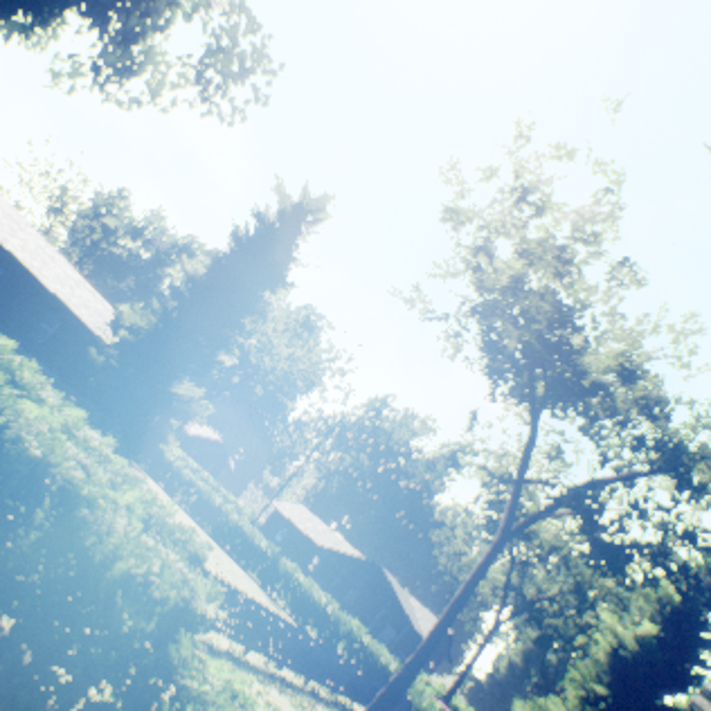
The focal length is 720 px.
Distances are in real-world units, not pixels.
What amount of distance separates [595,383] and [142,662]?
26.4 metres

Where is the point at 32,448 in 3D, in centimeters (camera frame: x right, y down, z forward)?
(-420, 121, 888)

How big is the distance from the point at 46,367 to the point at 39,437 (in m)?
34.3

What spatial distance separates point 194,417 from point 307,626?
13499 millimetres

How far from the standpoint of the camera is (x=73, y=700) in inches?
275

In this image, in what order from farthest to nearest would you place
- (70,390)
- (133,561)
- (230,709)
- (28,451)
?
(70,390) → (28,451) → (133,561) → (230,709)

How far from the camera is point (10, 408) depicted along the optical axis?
975 centimetres

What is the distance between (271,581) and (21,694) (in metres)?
36.0

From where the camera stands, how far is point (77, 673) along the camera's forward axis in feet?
23.0

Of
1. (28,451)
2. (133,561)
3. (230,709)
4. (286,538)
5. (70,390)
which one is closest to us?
(230,709)

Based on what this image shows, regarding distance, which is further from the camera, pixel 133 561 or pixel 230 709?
pixel 133 561

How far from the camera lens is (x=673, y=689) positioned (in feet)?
111

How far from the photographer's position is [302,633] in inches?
865

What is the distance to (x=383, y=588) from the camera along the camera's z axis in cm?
6509

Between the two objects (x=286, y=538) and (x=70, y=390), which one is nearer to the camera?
(x=70, y=390)

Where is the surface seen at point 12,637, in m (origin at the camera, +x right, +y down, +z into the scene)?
(-3.69, 3.02, 7.37)

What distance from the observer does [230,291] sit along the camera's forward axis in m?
42.7

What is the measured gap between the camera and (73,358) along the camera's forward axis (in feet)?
136

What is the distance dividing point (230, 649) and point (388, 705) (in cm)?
861

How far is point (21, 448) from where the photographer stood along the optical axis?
899cm

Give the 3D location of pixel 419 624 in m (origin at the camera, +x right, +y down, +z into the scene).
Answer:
(5.38, 24.55, 67.44)

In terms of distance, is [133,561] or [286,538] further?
[286,538]

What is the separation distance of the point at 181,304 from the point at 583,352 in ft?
78.8
